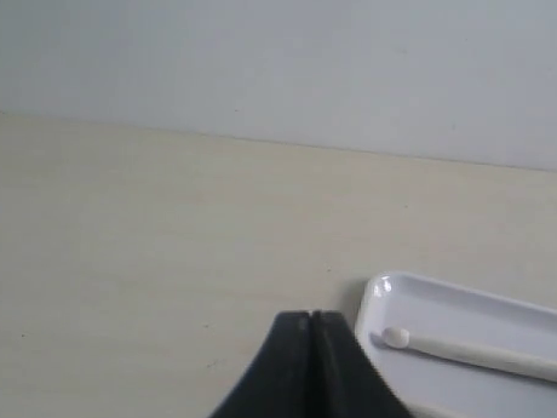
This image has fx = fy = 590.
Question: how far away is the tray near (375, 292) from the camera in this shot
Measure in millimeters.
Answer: Maybe 460 mm.

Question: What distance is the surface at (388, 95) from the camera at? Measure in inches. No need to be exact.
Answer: I'd estimate 27 in.

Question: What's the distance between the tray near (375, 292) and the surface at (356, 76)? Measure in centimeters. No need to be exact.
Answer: Roughly 30 cm.

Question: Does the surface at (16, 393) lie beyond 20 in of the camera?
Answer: No.

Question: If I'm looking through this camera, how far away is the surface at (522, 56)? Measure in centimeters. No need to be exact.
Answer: I'd say 65 cm.

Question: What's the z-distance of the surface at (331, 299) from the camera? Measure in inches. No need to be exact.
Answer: It's about 18 in away.

